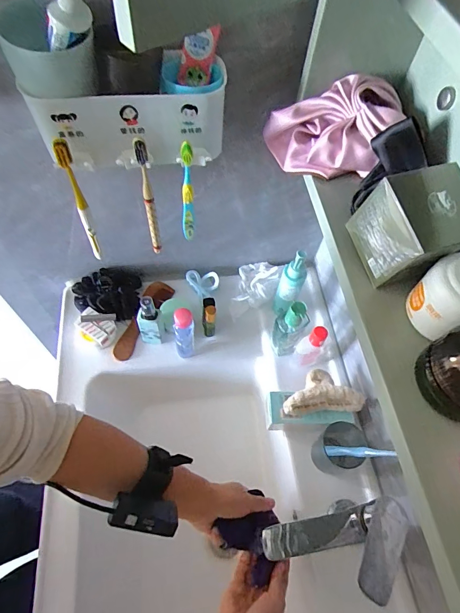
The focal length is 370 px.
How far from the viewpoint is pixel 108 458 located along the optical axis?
0.411m

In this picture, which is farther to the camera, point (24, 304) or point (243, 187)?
point (24, 304)

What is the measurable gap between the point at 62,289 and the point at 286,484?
536mm

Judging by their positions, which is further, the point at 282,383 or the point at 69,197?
the point at 282,383

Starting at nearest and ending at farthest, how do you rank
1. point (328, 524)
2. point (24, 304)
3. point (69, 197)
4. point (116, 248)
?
1. point (328, 524)
2. point (69, 197)
3. point (116, 248)
4. point (24, 304)

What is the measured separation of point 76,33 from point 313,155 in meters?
0.240

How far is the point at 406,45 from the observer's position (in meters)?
0.429

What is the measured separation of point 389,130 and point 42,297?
66.9 cm

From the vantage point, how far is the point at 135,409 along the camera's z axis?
0.706 metres

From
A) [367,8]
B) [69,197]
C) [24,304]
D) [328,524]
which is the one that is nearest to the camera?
[367,8]

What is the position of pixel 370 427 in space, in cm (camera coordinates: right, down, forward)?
(21.2, 18.3, 56.1)

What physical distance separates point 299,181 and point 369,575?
0.506m

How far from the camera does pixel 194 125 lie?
0.392 m

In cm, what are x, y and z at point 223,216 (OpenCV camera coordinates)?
(-1.0, -15.1, 62.6)

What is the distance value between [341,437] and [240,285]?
0.318 meters

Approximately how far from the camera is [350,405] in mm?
550

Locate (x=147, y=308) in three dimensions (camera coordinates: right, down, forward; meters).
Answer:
(-0.125, 0.004, 0.564)

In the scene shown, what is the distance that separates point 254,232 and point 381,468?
1.391 feet

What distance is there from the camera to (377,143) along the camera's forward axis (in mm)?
366

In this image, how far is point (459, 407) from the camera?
25.8cm

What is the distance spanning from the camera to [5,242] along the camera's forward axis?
2.002ft

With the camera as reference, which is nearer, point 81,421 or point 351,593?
point 81,421

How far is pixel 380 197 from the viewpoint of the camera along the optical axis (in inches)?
11.56
